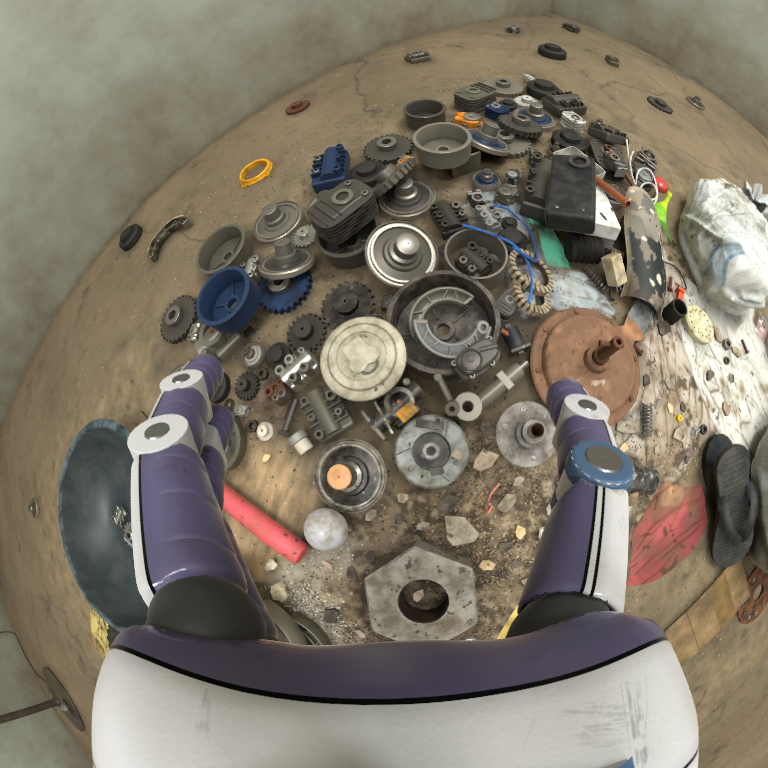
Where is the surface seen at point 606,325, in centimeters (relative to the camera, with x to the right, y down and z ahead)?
(33.0, -8.7, 41.0)

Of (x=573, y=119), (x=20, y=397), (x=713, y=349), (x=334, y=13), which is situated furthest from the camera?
(x=20, y=397)

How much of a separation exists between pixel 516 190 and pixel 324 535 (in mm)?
650

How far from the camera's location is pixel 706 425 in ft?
1.20

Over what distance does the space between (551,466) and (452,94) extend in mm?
940

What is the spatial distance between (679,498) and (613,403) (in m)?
0.21

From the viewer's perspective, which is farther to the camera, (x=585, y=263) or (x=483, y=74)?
(x=483, y=74)

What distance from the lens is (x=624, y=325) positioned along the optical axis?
41.8 cm

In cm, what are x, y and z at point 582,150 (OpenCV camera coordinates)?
(44.0, -51.8, 51.3)

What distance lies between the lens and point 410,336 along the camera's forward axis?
0.49 meters

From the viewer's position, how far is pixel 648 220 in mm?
393

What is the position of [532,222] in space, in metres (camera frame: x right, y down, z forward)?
(0.267, -0.290, 0.506)

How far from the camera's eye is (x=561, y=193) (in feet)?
1.32

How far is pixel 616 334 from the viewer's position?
1.326ft

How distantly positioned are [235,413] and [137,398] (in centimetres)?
30.2

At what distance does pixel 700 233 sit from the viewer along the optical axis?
0.36 m

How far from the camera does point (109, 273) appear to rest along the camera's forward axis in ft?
2.42

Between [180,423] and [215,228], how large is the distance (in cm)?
78.0

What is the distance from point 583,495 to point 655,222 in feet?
2.05

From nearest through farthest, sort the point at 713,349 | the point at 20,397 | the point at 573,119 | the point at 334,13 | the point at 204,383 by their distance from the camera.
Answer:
1. the point at 204,383
2. the point at 713,349
3. the point at 573,119
4. the point at 334,13
5. the point at 20,397

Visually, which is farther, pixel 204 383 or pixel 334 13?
pixel 334 13

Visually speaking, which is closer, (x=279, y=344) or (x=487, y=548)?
(x=487, y=548)

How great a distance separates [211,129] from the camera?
0.77 m
